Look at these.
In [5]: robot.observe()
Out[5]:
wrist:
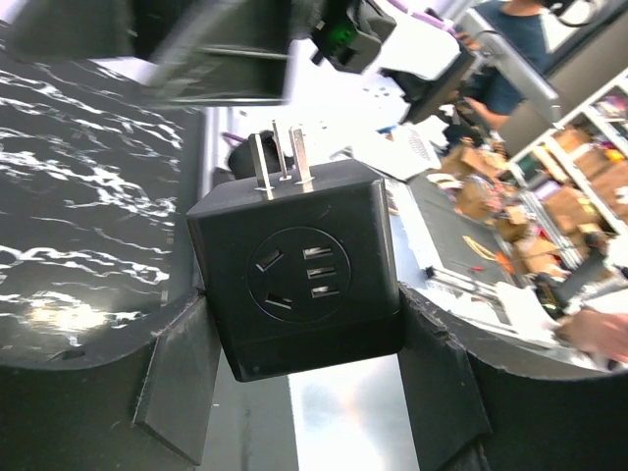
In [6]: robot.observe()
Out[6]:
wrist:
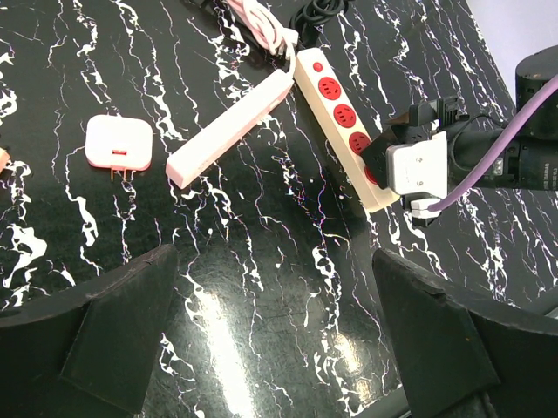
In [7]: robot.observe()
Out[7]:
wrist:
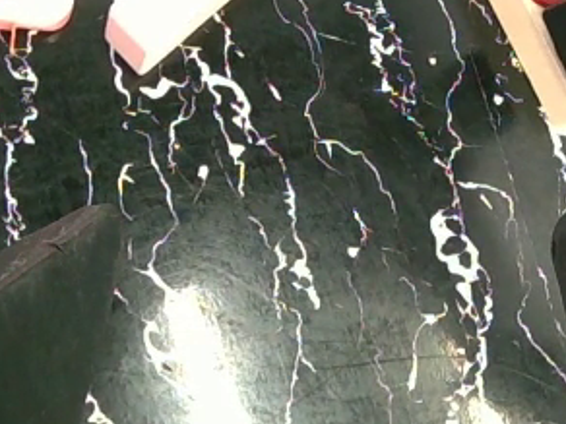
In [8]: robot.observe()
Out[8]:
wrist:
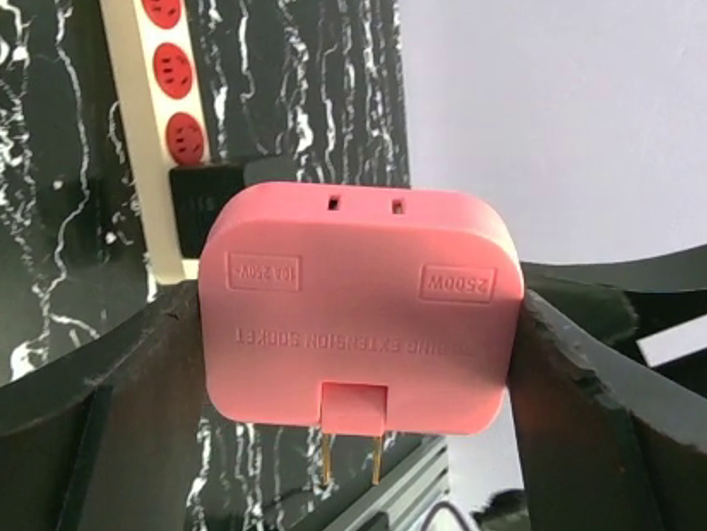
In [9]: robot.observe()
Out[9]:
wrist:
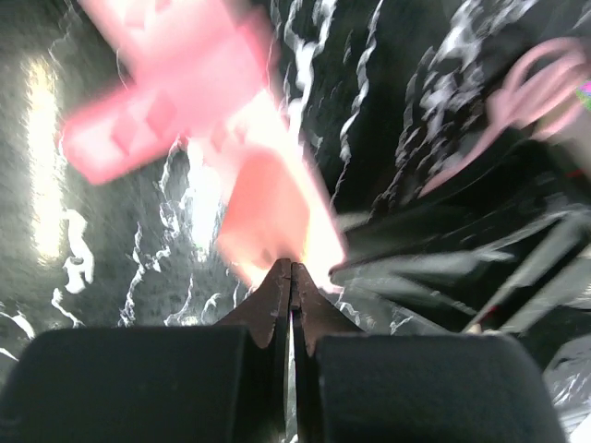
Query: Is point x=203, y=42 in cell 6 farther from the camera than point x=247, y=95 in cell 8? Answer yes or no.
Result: No.
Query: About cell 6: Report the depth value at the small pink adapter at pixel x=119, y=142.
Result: Roughly 36.0 centimetres.
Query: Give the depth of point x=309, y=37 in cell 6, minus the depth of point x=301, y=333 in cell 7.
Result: 13.6 centimetres.
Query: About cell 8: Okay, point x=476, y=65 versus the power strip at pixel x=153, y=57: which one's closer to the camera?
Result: The power strip at pixel x=153, y=57.
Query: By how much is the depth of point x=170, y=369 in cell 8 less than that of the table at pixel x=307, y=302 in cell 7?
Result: 28.4 centimetres.
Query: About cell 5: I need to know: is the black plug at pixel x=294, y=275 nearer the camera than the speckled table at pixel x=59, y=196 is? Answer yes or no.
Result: Yes.
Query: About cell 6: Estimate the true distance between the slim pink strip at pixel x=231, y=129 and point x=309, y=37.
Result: Roughly 25.2 centimetres.
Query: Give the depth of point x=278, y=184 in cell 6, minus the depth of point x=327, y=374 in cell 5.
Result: -8.5 centimetres.
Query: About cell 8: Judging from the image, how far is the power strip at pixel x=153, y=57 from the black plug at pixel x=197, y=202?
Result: Roughly 9.6 centimetres.
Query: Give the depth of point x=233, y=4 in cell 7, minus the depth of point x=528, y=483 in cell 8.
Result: 28.1 centimetres.
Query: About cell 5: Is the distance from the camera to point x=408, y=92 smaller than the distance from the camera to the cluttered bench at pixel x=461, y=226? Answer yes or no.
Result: Yes.
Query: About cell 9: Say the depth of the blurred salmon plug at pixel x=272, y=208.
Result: Roughly 14.5 centimetres.
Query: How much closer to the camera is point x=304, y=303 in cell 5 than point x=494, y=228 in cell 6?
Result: 46.4 centimetres.
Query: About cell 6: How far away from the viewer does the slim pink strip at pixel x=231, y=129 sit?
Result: Roughly 38.6 centimetres.
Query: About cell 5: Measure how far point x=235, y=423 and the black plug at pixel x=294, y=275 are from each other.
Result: Roughly 35.9 centimetres.
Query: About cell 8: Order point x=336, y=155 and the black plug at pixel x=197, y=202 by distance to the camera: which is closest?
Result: The black plug at pixel x=197, y=202.
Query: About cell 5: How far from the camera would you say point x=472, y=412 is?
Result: Roughly 7.3 centimetres.
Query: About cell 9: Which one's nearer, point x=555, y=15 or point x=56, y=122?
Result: Point x=56, y=122.
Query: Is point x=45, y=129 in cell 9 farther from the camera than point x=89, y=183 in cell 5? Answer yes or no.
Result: No.
